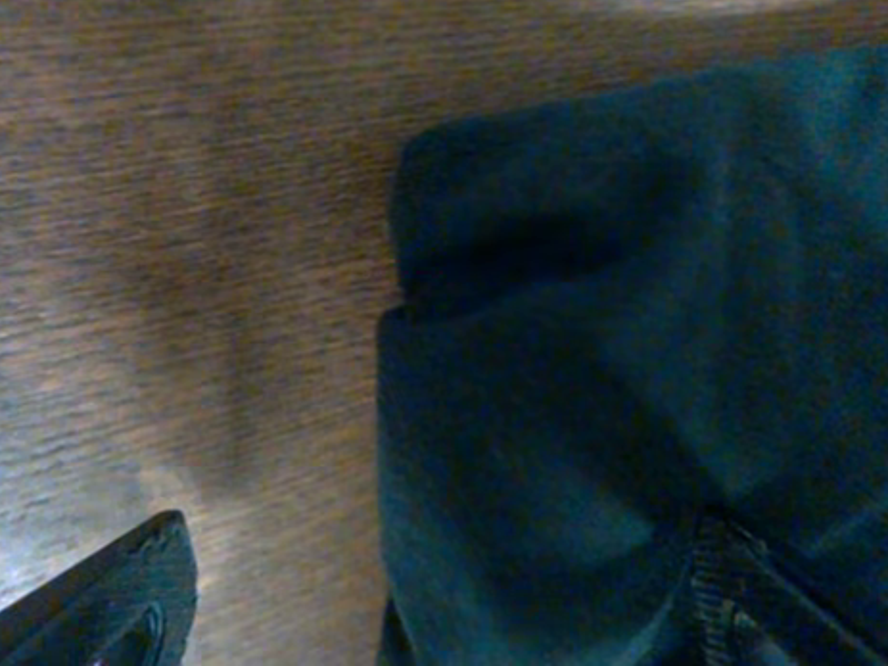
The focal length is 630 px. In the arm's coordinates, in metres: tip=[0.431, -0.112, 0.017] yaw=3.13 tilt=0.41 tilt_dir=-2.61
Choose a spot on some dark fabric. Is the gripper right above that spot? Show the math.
Dark fabric: pixel (725, 319)
Where the gripper would land: (392, 462)
Offset right in the image ≈ 0.070 m
Offset up in the image ≈ 0.026 m
Image right, in the arm's axes = (cos(yaw), sin(yaw)) = (cos(3.13), sin(3.13)) = (-1.000, 0.012)
Image up, in the arm's axes = (-sin(yaw), cos(yaw)) = (-0.012, -1.000)
Move = offset right · image right + offset up · image up = 0.070 · (-1.000, 0.012) + 0.026 · (-0.012, -1.000) = (-0.070, -0.025) m
New position = tip + move = (0.431, -0.112) + (-0.070, -0.025) = (0.361, -0.137) m
Distance to move = √((-0.070)² + (-0.025)²) = 0.074 m
Lined up (within 0.02 m)? 0.074 ≥ 0.02, so no
